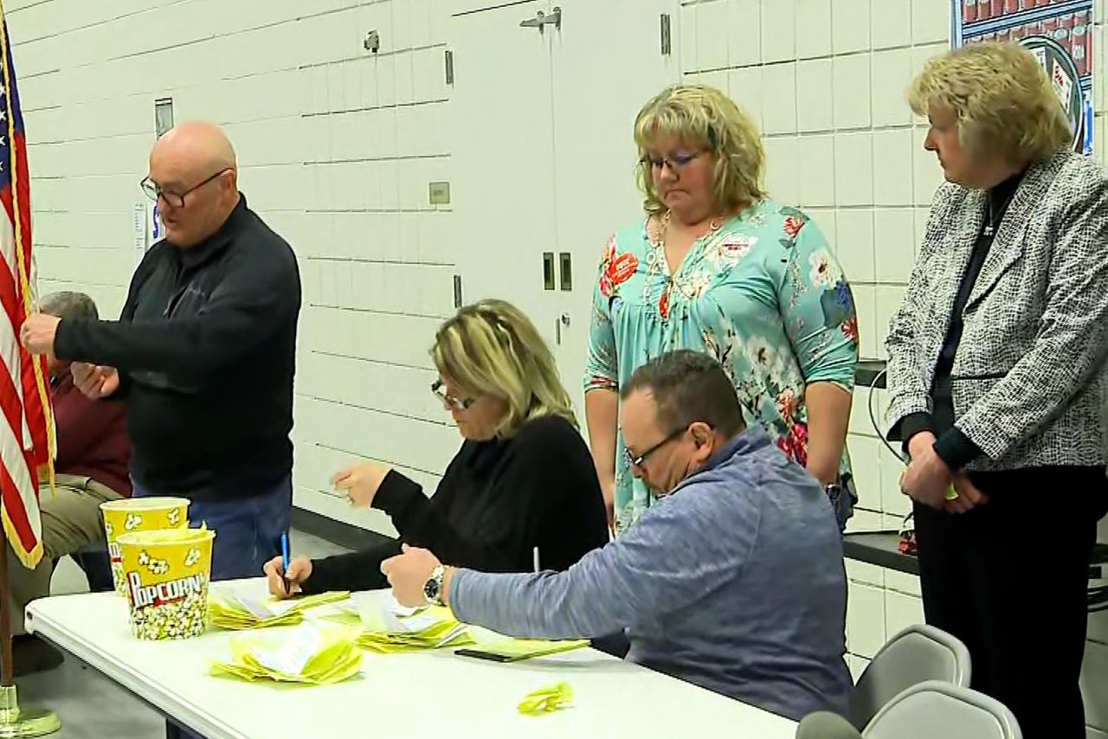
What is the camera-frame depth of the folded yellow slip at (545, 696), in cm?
378.9
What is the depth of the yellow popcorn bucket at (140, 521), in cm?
465.5
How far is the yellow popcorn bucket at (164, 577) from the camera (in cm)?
452.7
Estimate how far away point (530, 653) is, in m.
4.299
